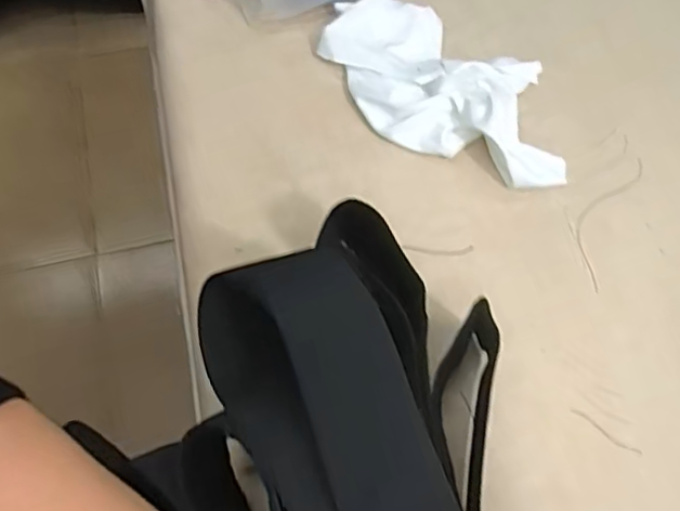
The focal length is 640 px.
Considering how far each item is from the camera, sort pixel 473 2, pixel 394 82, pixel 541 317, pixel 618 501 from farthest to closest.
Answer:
pixel 473 2 → pixel 394 82 → pixel 541 317 → pixel 618 501

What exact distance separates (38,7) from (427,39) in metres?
1.151

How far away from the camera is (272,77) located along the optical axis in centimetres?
46.2

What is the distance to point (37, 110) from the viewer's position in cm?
135.1

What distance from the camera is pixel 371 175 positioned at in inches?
17.29

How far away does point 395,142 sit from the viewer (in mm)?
451

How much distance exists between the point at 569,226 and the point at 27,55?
1.285m

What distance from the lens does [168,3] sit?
0.489 meters

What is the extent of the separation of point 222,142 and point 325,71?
98mm

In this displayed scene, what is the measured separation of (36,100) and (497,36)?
117.0 cm

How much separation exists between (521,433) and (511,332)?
5.8 cm

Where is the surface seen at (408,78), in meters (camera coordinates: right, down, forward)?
(0.051, -0.132, 0.462)

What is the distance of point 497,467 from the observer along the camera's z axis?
368 mm

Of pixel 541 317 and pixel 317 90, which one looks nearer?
pixel 541 317

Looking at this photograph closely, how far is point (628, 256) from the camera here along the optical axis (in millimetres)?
434

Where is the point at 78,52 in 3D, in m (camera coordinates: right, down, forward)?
(-0.582, -0.453, 1.350)

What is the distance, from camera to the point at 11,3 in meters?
1.273

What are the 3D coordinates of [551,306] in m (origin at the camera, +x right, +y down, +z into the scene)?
(0.132, 0.030, 0.414)

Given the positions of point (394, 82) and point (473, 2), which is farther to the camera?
point (473, 2)

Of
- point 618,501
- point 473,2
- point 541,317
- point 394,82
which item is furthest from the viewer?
point 473,2

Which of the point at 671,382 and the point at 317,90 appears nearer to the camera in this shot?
the point at 671,382

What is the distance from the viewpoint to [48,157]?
1366 millimetres

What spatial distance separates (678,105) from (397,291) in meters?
0.295
